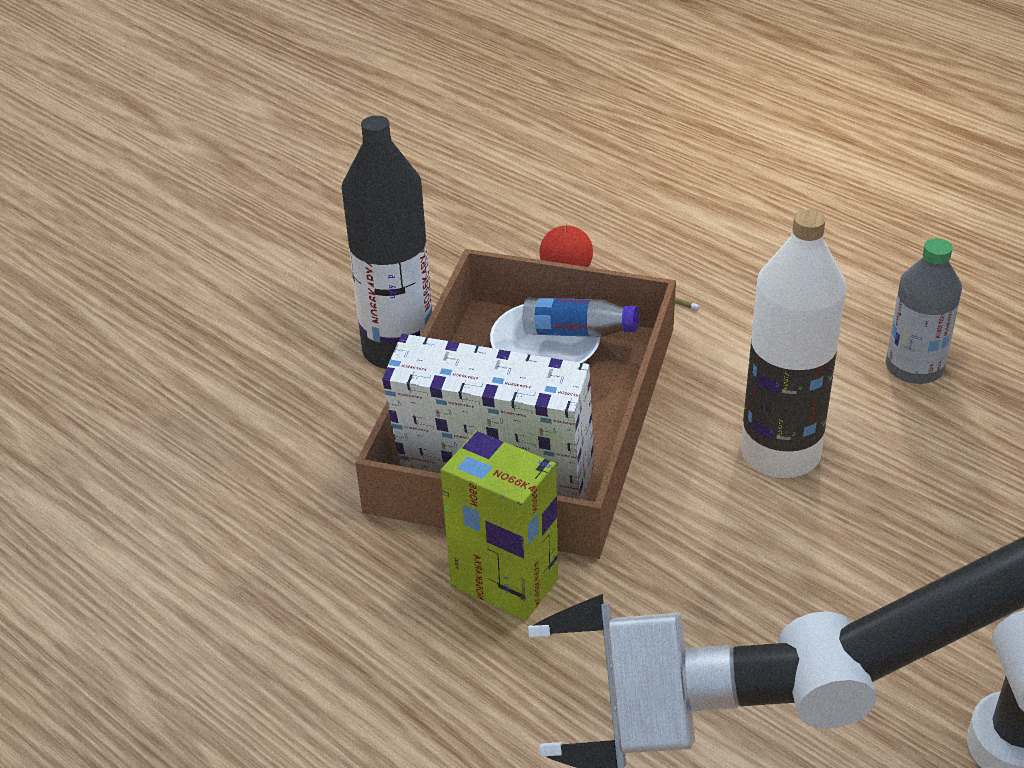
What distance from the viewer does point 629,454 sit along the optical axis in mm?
1626

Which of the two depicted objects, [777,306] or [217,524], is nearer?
[777,306]

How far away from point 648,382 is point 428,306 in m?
0.273

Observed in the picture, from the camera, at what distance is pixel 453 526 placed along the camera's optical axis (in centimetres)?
145.4

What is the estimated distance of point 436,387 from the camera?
1.494 meters

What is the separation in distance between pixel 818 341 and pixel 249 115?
1052 mm

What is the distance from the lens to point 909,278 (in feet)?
5.454

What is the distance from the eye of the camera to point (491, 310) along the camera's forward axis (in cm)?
184.5

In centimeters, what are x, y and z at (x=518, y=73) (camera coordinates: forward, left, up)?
(227.3, -1.0, 47.0)

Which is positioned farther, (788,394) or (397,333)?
(397,333)

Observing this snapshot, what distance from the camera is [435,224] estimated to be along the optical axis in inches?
78.29

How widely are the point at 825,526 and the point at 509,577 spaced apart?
0.350 meters

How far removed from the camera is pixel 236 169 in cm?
210.1

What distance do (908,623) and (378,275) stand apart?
758 mm

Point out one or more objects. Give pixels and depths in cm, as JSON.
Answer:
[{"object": "box", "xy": [501, 523], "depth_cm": 140.8}]

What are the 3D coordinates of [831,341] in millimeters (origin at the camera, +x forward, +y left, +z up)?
(1508, -321, 43)

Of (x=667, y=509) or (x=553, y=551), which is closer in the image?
(x=553, y=551)

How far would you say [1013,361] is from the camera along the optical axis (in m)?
1.751
